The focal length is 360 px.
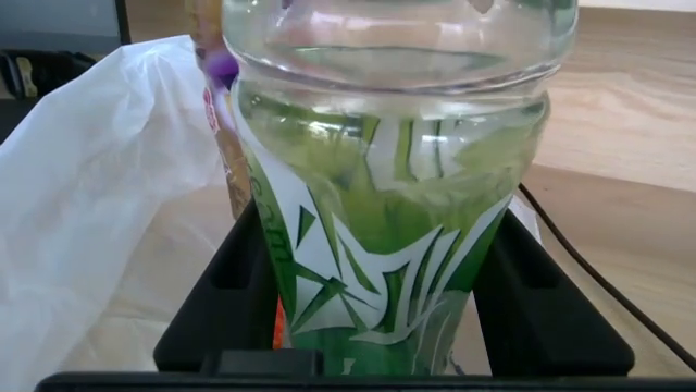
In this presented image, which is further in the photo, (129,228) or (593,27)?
(593,27)

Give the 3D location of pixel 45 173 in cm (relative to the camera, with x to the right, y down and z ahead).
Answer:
(-13.6, -0.9, 16.1)

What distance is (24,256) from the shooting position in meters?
0.149

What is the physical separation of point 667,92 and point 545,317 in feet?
1.265

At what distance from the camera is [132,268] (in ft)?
0.693

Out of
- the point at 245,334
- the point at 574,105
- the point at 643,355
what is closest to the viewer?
the point at 245,334

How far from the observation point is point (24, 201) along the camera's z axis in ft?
0.497

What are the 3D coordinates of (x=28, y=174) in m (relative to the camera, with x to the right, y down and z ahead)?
(-0.137, -0.008, 0.154)

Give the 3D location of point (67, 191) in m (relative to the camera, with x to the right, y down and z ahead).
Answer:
(-0.135, -0.001, 0.172)

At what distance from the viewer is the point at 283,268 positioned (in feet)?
0.273

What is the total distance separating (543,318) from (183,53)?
0.208 metres

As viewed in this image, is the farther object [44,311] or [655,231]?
[655,231]

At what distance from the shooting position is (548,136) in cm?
38.3

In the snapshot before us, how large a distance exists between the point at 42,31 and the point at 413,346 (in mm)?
434

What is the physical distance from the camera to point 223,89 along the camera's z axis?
12.3 centimetres

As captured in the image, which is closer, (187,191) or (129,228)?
(129,228)

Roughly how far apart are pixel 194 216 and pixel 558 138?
0.368 m

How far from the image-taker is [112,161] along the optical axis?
0.195 metres

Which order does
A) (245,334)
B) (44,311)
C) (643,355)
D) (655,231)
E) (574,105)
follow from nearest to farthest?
(245,334), (44,311), (643,355), (655,231), (574,105)

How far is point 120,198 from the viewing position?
0.205 meters

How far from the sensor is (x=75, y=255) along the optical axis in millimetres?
175

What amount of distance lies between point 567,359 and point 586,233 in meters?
0.284
